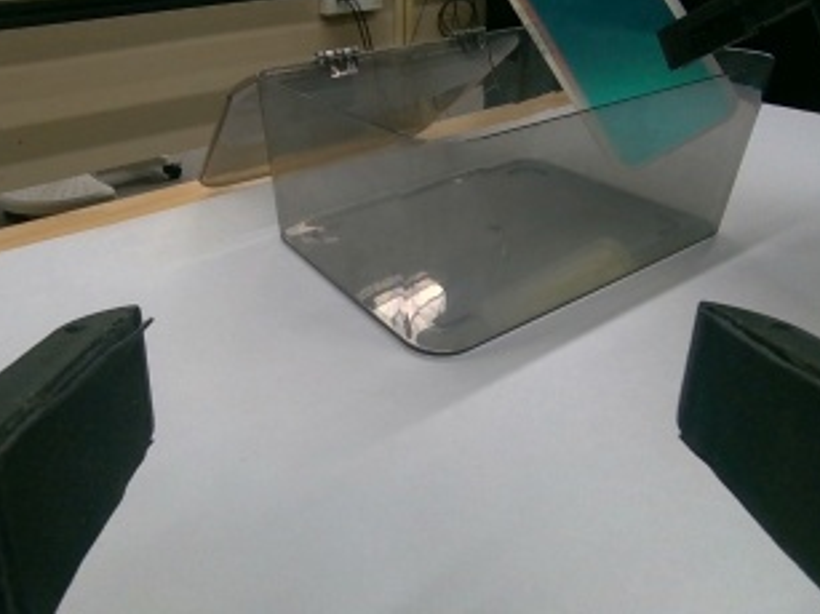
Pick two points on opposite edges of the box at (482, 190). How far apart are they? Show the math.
True size ≈ 25.3 cm
Opposite edges: (279, 216), (740, 159)
Size in pixels = √((740 - 279)² + (216 - 159)²) = 465 px
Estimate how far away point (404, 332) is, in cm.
26.2
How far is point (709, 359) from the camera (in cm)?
8.6
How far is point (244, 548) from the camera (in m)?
0.183
